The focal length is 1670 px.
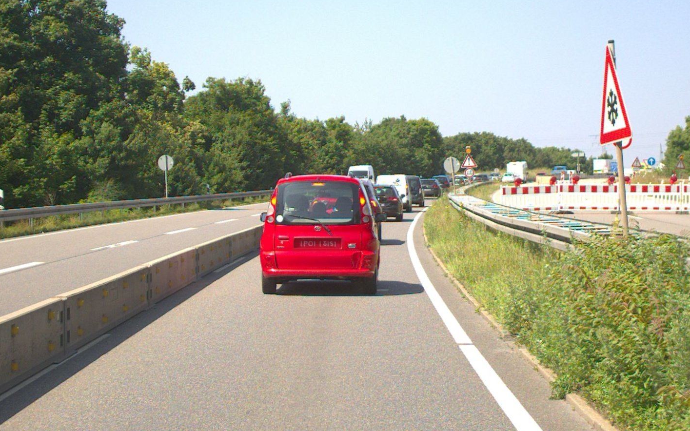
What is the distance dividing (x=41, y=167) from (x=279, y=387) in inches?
2190

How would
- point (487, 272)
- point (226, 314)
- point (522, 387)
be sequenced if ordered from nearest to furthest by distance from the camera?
point (522, 387) < point (226, 314) < point (487, 272)

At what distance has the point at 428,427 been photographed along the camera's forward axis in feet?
34.7

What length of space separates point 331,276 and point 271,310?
8.14 feet

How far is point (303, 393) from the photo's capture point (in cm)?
1214

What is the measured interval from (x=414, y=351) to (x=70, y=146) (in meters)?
65.7

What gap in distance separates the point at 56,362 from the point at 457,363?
3.34 meters

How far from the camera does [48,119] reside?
6893 cm

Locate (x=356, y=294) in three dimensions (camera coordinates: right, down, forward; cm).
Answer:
(16, 108, 2287)

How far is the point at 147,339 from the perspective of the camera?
53.5 ft

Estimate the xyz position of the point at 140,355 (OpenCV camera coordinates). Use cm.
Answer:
(-181, 123, 1475)

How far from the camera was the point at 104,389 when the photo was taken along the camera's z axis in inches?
482

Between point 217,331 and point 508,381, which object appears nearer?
point 508,381

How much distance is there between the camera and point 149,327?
17.5m

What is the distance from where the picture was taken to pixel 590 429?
10426mm

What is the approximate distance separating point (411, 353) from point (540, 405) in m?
3.63

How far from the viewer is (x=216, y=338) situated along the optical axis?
1646 centimetres

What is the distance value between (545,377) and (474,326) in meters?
4.67

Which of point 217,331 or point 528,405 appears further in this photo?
point 217,331

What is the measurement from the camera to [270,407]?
1136 cm

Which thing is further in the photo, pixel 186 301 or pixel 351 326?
pixel 186 301

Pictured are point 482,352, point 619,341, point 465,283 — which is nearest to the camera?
point 619,341

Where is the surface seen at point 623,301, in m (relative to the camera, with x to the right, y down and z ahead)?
(1.94, 0.60, 11.64)
